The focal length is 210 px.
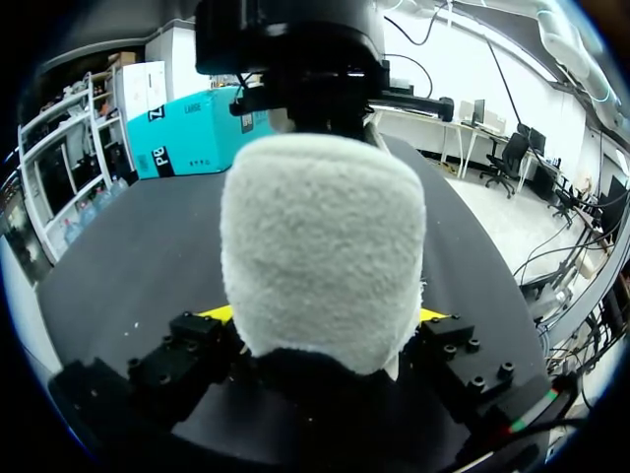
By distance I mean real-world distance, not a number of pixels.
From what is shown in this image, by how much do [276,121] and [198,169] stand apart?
0.982 ft

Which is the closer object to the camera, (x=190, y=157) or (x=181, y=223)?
(x=181, y=223)

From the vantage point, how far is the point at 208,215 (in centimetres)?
22.8

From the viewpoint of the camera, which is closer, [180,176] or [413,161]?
[180,176]

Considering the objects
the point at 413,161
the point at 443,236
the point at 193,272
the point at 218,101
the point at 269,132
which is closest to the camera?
the point at 193,272

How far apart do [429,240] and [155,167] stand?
52.1cm

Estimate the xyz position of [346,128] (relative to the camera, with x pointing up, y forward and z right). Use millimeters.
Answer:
(61, 111, 15)

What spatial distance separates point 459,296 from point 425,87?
10.672 ft

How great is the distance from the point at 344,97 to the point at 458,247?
182mm

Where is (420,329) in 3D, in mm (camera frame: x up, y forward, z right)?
(-41, 73, 43)

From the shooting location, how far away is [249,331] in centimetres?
5.8

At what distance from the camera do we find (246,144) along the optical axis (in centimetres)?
40.8

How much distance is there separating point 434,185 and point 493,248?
155 millimetres

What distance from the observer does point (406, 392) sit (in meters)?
0.08

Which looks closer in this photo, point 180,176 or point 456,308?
point 456,308

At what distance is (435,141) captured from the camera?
2.68 meters

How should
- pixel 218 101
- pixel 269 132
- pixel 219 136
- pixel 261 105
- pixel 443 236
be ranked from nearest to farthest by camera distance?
pixel 261 105, pixel 443 236, pixel 218 101, pixel 219 136, pixel 269 132

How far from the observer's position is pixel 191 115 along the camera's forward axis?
0.876 feet

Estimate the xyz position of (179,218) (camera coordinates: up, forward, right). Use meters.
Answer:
(0.018, 0.225, -0.182)

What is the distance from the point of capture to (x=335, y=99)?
3.82 inches

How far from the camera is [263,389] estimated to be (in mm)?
84

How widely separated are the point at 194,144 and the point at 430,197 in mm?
403

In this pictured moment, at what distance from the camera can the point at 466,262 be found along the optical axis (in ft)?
0.54
